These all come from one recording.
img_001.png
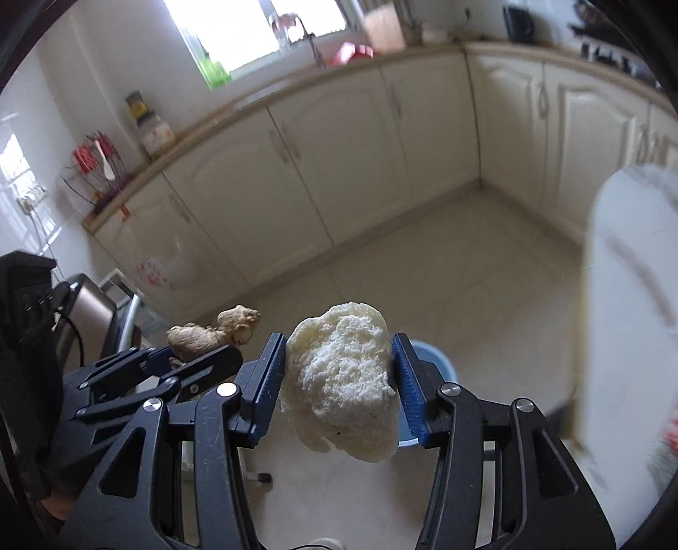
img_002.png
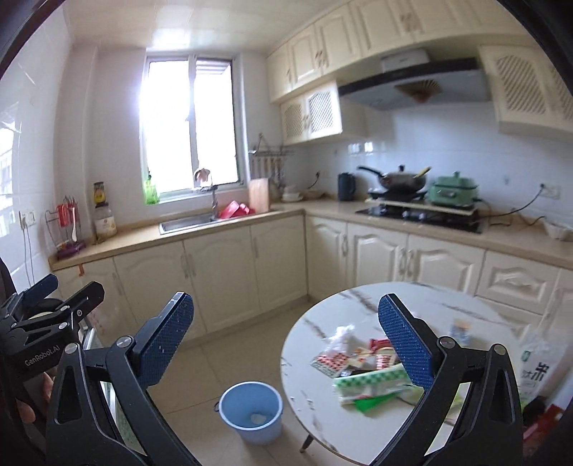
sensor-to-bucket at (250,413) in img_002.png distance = 73.7 cm
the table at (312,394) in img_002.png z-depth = 30.0 cm
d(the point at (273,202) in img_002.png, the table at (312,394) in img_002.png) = 192.5 cm
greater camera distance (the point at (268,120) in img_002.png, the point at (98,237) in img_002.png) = The point at (268,120) in img_002.png
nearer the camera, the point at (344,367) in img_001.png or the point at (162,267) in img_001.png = The point at (344,367) in img_001.png
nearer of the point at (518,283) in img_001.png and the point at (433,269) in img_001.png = The point at (518,283) in img_001.png
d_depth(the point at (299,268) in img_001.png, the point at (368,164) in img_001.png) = 24.2 cm
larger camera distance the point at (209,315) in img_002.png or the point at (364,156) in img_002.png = The point at (364,156) in img_002.png
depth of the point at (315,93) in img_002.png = 159.9 cm
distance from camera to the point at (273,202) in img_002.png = 213.5 cm
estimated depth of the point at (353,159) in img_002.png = 183.5 cm
